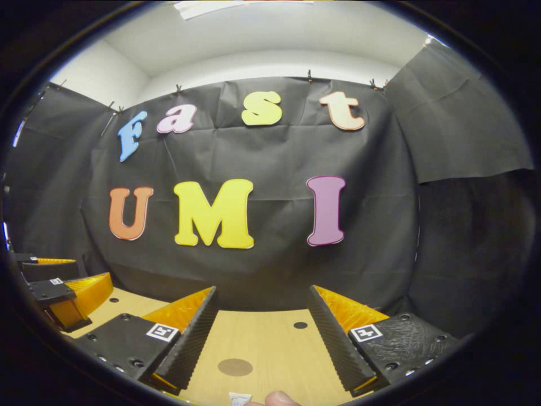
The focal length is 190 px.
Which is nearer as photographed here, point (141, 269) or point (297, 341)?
point (297, 341)

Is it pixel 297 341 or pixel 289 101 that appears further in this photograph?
pixel 289 101

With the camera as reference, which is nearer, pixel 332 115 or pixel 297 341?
pixel 297 341

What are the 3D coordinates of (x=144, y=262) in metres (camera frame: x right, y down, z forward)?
(-0.636, 0.337, 0.711)

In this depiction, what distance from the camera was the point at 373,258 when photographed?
704mm

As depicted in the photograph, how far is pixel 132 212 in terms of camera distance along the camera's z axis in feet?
2.448

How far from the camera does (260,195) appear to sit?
0.762 meters

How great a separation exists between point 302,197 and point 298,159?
7.60 inches

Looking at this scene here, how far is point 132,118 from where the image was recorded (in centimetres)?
83.0

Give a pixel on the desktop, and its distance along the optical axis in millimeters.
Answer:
(300,325), 578 millimeters

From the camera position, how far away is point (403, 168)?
73.8 centimetres

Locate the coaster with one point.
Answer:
[235,367]

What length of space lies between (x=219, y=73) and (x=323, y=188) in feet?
3.842

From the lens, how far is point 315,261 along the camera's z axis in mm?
729

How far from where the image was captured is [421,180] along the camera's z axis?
2.231ft

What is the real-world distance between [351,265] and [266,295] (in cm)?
41.3

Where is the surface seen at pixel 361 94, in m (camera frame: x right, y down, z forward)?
(0.562, -0.760, 0.824)

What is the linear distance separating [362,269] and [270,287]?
430mm

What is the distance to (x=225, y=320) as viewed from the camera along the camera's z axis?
0.621m
